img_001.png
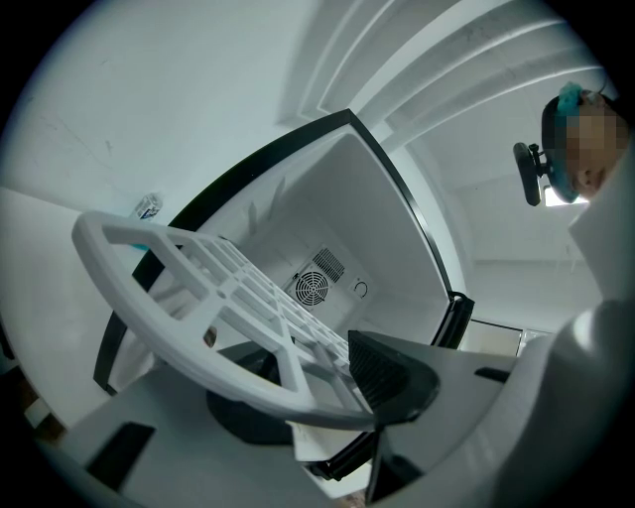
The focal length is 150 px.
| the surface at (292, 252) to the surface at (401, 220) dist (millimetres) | 227 |
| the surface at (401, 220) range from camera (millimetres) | 202 |
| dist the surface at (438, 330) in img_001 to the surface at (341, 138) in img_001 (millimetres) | 372 |
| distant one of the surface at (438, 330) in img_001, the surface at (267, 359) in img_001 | surface at (438, 330) in img_001 |
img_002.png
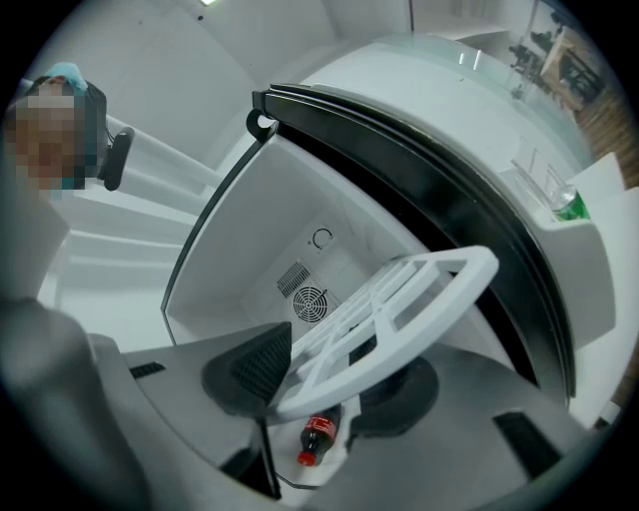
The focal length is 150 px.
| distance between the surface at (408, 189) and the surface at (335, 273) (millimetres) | 258 |
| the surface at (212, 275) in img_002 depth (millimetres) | 240 |
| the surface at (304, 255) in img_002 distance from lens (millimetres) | 344 |
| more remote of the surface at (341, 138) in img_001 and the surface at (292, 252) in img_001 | surface at (292, 252) in img_001 |
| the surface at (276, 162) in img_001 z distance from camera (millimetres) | 113 |
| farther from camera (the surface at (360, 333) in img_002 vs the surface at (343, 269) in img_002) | surface at (343, 269) in img_002 |
